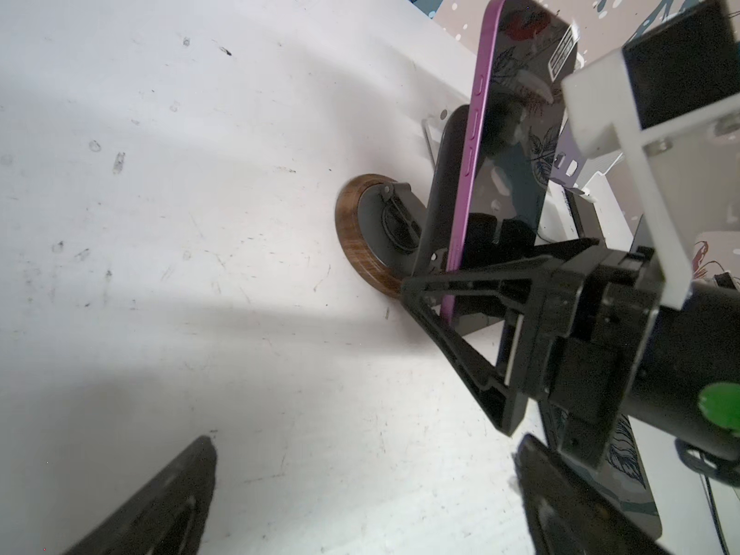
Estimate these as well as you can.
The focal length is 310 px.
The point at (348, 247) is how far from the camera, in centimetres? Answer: approx. 19.9 cm
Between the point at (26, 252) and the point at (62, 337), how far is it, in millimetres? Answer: approx. 33 mm
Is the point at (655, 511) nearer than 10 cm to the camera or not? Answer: no
